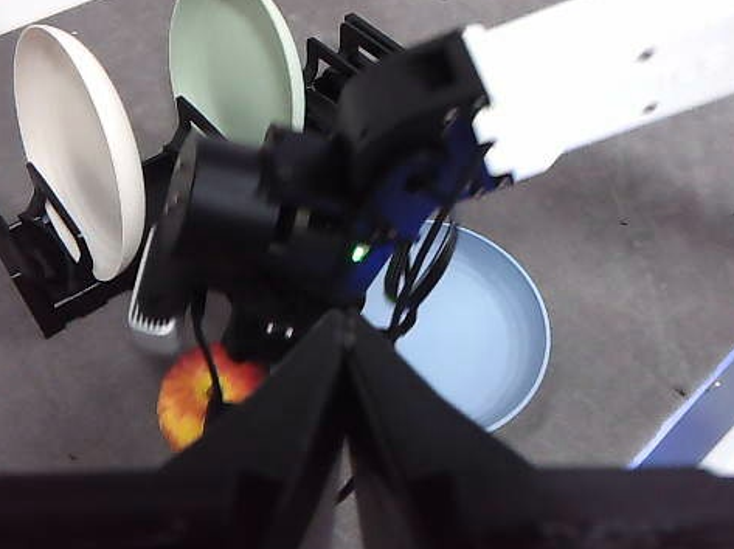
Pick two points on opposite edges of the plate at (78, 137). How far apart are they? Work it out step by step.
Physical size ≈ 19.2 cm
Edge pixels: (25, 31), (136, 253)
Size in pixels = √((136 − 25)² + (253 − 31)²) = 248 px
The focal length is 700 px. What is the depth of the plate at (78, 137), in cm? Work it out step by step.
Depth = focal length × physical size / size in pixels = 700 × 19.2 / 248 = 54.2 cm
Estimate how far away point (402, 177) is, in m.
0.321
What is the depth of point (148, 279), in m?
0.408
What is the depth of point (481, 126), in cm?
31.4
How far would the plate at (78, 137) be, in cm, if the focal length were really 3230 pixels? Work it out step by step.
Depth = focal length × physical size / size in pixels = 3230 × 19.2 / 248 = 250.1 cm
